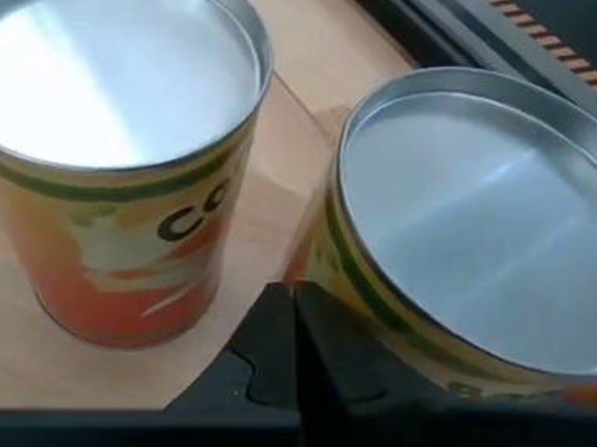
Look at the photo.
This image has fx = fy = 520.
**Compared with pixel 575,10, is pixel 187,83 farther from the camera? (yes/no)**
no

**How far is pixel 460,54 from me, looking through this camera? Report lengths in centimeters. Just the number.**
33.4

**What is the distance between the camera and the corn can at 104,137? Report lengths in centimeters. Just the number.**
8.9

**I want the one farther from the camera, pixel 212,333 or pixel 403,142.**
pixel 212,333

